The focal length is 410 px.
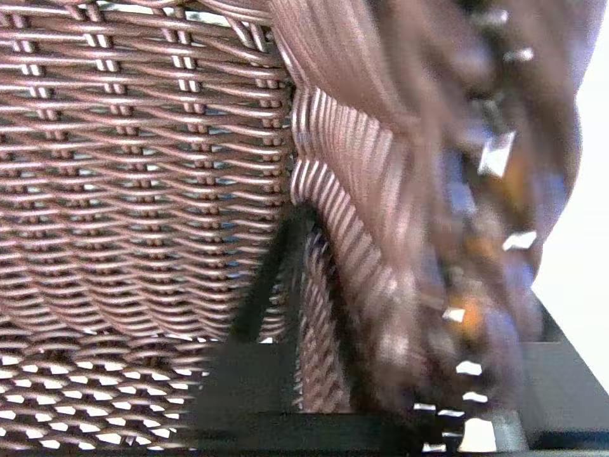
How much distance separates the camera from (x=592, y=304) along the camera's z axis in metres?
0.19

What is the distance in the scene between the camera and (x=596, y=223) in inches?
6.40

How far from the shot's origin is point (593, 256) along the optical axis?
6.77 inches

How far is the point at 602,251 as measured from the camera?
17.0 cm
